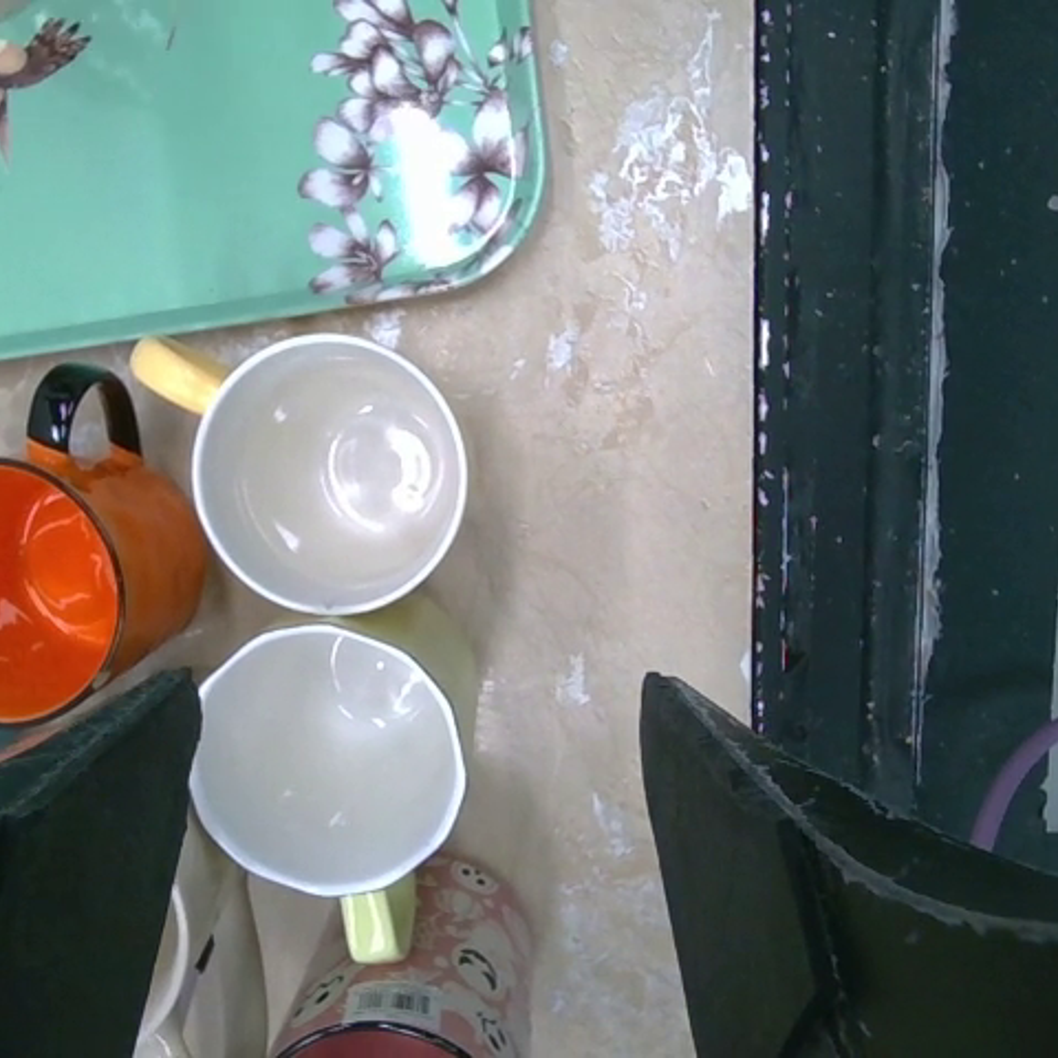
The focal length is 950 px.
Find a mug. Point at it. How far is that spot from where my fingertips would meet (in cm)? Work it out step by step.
Where the fingertips would meet: at (417, 693), depth ≈ 14.8 cm
Mug: at (327, 490), depth ≈ 36.8 cm
Ahead = object depth - fingertip depth = 36.8 - 14.8 = 22.0 cm
Right of the fingertips ≈ -4.7 cm
Down from the fingertips ≈ -4.2 cm
Straight-line distance = √(ahead² + right² + down²) = √(22.0² + (-4.7)² + (-4.2)²) = 22.9 cm
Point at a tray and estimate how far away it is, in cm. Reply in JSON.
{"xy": [106, 170], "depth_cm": 36.5}
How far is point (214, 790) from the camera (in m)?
0.28
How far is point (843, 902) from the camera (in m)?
0.07
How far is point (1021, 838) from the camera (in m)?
0.36
